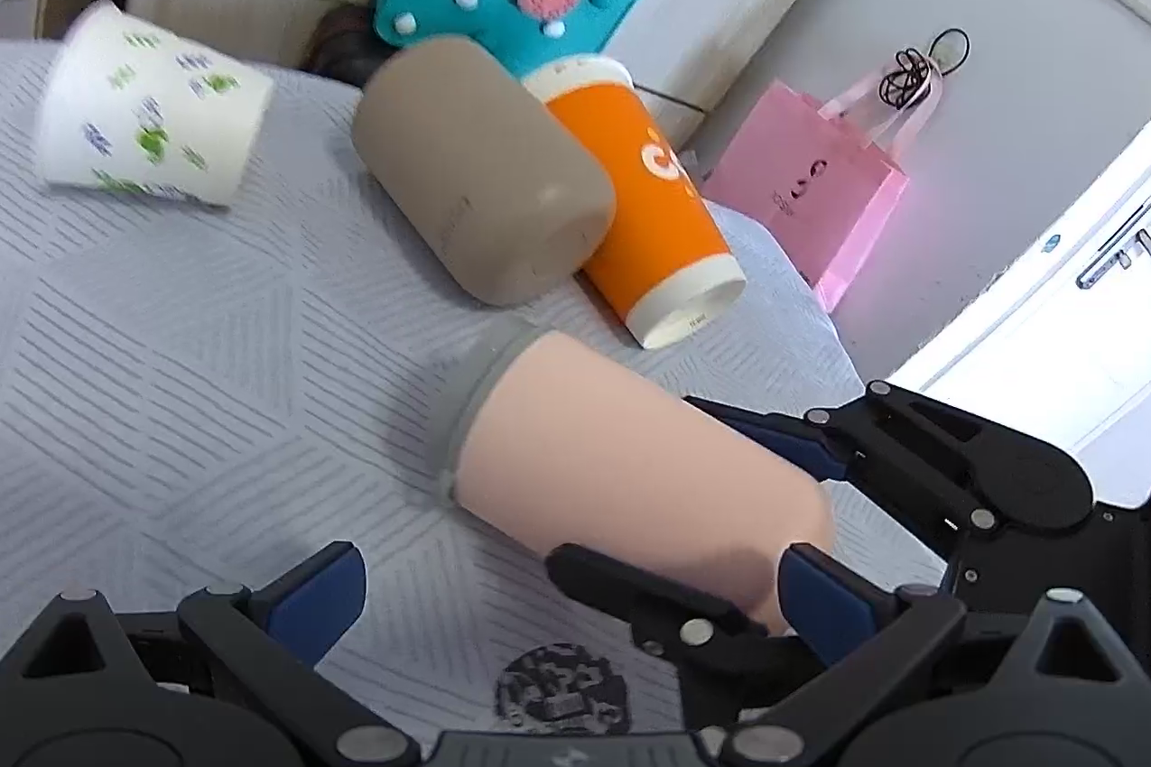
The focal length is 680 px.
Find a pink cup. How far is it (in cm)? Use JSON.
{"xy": [630, 475], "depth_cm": 17.0}
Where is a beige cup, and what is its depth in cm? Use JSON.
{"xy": [486, 168], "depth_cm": 23.6}
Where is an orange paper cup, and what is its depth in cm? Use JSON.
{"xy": [647, 195], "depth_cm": 28.8}
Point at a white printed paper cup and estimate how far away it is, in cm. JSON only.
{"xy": [151, 115], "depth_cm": 17.8}
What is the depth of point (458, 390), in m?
0.184
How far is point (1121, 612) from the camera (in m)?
0.121
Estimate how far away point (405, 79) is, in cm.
24.6
